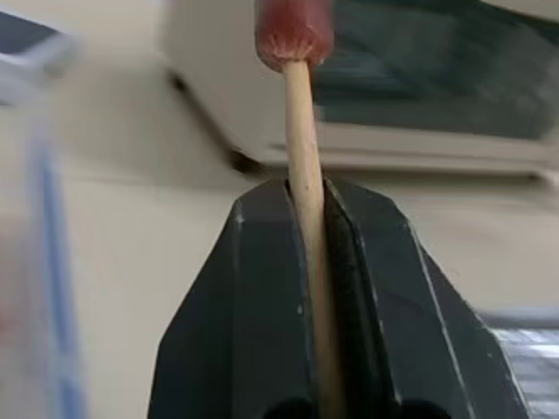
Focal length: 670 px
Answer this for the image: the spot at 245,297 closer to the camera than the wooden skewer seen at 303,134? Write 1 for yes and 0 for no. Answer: 1
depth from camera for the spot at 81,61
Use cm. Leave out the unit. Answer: 46.3
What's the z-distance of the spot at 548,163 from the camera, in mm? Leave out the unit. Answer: 504
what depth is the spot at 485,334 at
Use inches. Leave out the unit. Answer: 2.6
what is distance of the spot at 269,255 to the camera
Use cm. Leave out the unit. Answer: 7.0
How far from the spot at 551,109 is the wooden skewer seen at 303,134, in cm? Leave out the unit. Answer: 41.6
